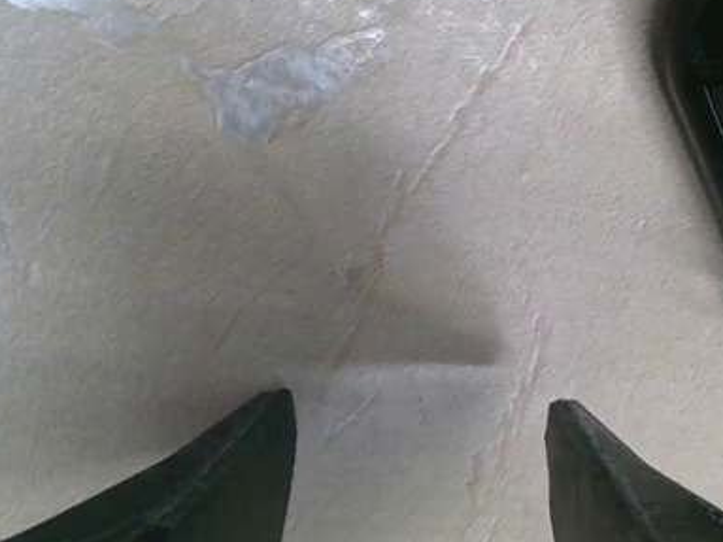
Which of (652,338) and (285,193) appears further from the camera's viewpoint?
(652,338)

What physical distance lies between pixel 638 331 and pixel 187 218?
94 millimetres

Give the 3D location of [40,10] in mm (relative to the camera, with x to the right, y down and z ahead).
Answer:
(-45, -37, 121)

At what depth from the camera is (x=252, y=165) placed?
0.447ft

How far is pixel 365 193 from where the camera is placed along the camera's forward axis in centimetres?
14.2

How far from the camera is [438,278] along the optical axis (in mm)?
152

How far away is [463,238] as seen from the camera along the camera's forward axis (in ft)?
0.491

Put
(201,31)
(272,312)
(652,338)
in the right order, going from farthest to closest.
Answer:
(652,338) → (272,312) → (201,31)

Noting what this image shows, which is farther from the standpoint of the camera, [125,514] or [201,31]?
[201,31]

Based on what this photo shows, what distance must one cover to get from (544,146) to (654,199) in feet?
0.090

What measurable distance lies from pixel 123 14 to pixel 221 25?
0.014 metres

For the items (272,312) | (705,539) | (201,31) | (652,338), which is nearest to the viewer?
(705,539)

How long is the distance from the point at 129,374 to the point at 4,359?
0.063 ft

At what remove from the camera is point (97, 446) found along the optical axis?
0.149m

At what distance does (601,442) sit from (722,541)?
0.110ft

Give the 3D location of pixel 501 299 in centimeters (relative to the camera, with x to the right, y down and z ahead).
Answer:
(2.7, 0.5, 15.6)

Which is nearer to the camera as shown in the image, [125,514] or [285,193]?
[125,514]

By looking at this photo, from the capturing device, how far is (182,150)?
13.3cm

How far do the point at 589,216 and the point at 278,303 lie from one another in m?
0.061

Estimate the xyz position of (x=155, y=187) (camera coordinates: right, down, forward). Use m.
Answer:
(-0.032, -0.013, 0.134)

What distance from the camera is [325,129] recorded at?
0.137m

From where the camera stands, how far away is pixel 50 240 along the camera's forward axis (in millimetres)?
134

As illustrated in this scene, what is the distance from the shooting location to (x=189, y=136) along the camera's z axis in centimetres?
13.2
